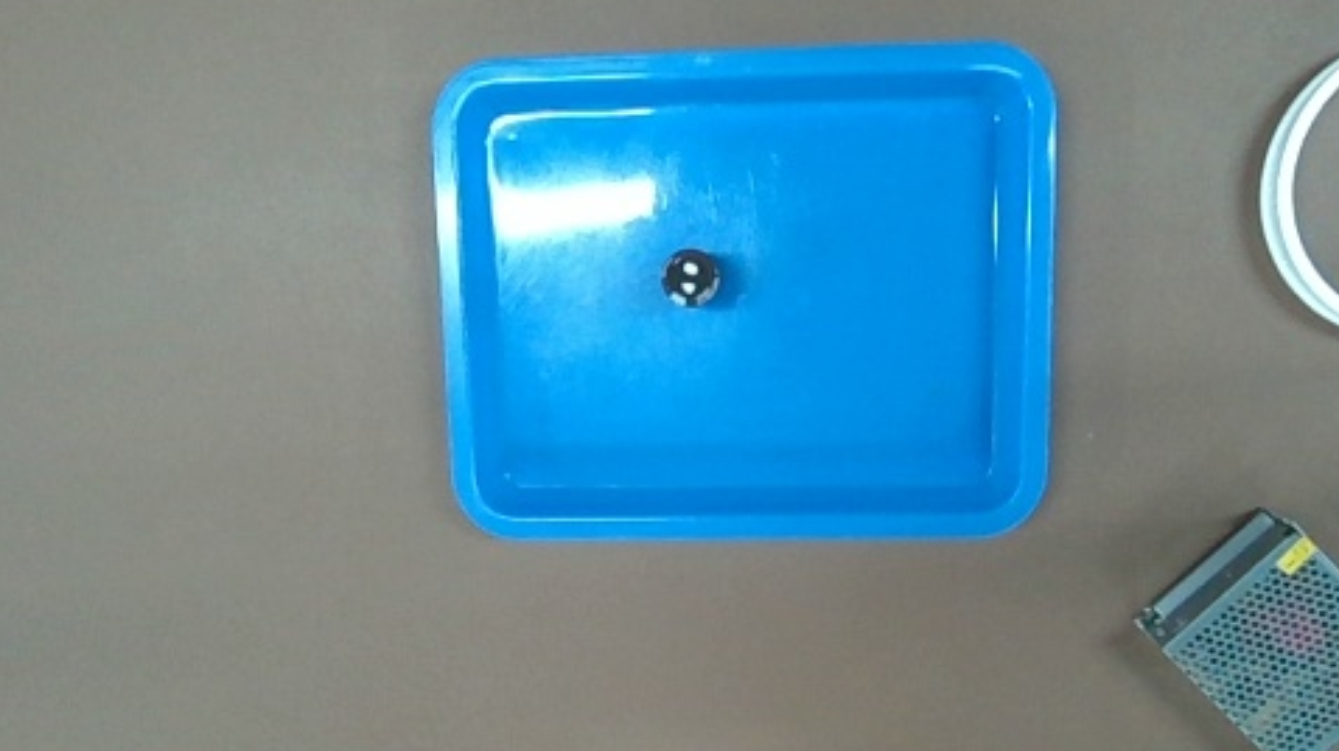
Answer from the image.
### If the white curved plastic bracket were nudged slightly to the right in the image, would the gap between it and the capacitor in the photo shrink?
no

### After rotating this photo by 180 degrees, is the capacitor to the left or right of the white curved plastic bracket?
right

